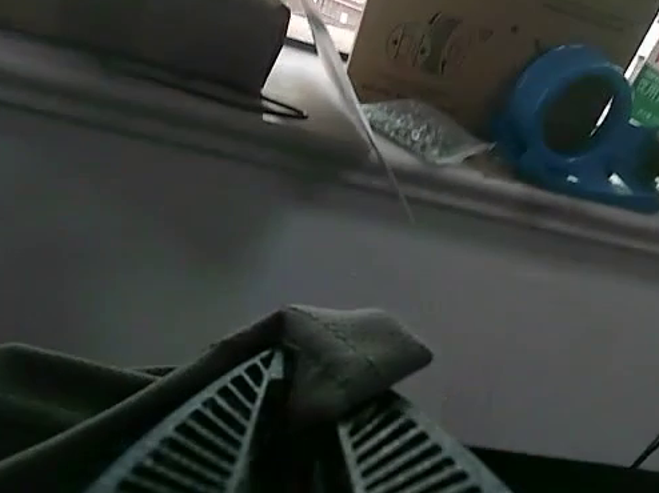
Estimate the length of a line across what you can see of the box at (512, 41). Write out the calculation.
Real size ≈ 20.2 cm
Endpoints: (355, 41), (639, 41)
Apparent size = 639 − 355 = 284 px
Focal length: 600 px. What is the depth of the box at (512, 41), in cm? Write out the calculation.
Depth = focal length × real size / apparent size = 600 × 20.2 / 284 = 42.7 cm
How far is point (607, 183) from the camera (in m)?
0.457
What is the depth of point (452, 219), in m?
0.434
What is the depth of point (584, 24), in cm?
42.4
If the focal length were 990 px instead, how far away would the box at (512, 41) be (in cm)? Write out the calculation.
Depth = focal length × real size / apparent size = 990 × 20.2 / 284 = 70.4 cm
